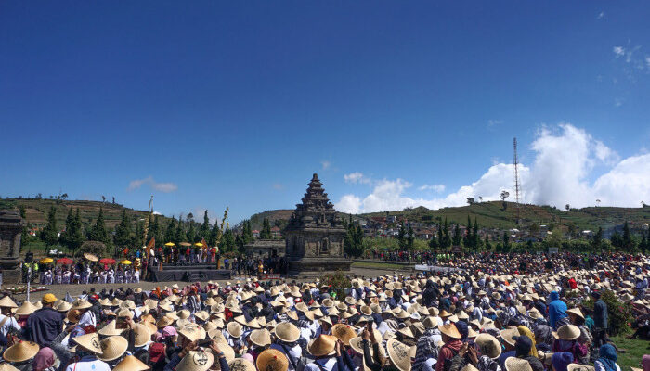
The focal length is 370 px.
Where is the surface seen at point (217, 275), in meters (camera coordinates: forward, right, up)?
(32.84, -9.46, -7.90)

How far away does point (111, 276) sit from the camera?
31297 mm

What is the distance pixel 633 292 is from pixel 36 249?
80137 mm

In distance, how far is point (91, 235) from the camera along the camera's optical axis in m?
56.6

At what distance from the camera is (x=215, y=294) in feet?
50.1

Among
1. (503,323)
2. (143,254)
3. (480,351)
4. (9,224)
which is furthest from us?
(143,254)

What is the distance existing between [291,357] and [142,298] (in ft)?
38.0

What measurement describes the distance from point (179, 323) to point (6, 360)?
11.0ft

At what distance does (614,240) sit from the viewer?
6775 cm

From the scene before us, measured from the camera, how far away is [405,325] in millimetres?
10125

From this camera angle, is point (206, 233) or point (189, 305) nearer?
point (189, 305)

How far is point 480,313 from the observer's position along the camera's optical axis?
520 inches

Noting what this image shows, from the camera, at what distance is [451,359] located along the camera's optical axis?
5.92 m

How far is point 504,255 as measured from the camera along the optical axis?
189ft

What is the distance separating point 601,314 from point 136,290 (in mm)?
18293

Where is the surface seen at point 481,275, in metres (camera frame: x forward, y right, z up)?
(25.36, 10.65, -6.10)

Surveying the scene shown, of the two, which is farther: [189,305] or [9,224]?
[9,224]

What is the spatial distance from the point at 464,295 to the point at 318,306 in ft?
32.8

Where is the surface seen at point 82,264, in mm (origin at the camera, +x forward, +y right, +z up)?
(31812, -20740, -6781)

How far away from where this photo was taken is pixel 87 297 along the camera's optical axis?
1470cm

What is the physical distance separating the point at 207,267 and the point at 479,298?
84.3ft

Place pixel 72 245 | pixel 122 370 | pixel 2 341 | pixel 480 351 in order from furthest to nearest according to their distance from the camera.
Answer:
pixel 72 245 > pixel 2 341 > pixel 480 351 > pixel 122 370

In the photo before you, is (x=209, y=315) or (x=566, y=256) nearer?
(x=209, y=315)
